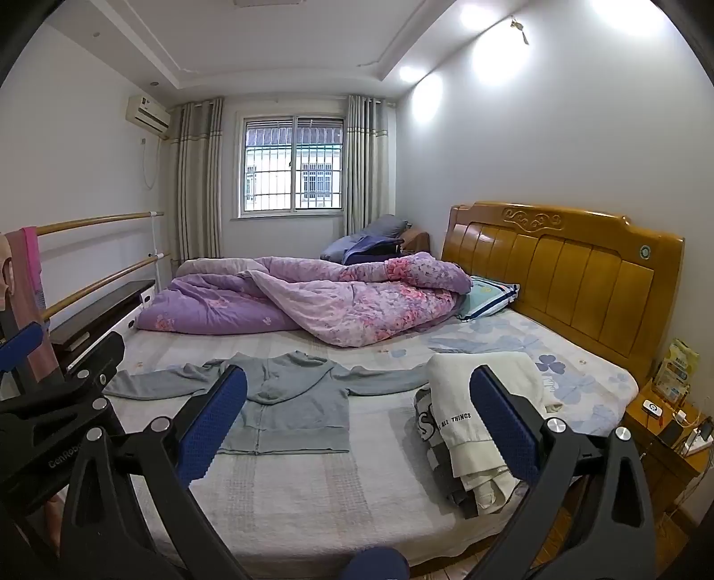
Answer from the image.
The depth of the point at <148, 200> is 2.5 m.
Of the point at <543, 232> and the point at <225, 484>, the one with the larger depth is the point at <543, 232>.
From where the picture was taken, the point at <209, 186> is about 2.9 m away.
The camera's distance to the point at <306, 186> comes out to 3.4 m.
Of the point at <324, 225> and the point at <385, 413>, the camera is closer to the point at <385, 413>.
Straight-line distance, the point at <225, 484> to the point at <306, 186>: 3.5 m.
